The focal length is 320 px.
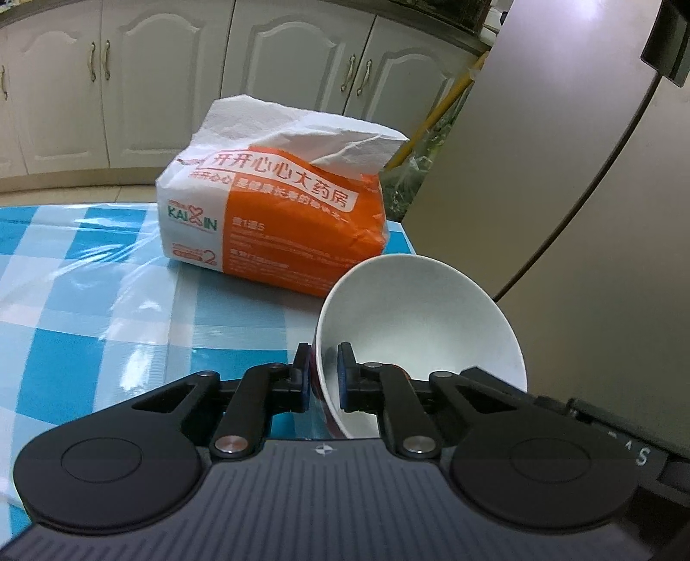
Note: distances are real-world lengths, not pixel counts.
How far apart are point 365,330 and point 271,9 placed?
880 mm

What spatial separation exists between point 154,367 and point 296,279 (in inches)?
3.70

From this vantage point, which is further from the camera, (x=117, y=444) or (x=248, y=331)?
(x=248, y=331)

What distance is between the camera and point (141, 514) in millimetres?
35

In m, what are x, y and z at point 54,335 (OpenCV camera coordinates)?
(-0.161, 0.036, 0.136)

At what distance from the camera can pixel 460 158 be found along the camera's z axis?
2.057 feet

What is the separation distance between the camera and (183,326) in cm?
16.9

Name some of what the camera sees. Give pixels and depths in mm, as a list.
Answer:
- steel fridge [582, 173]: 348 mm
- blue checked tablecloth [86, 302]: 157 mm
- bowl [414, 328]: 181 mm

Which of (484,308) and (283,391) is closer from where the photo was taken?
(283,391)

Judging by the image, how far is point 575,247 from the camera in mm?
372

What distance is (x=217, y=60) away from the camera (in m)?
0.717

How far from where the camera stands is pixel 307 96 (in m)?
0.868

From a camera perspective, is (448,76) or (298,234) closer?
(298,234)

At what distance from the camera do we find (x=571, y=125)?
1.158 ft

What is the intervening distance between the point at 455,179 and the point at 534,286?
30.7 centimetres

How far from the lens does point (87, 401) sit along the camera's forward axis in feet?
0.403

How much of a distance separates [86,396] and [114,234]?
0.388ft

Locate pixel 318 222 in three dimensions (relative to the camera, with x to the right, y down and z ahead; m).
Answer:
(-0.005, -0.026, 0.159)
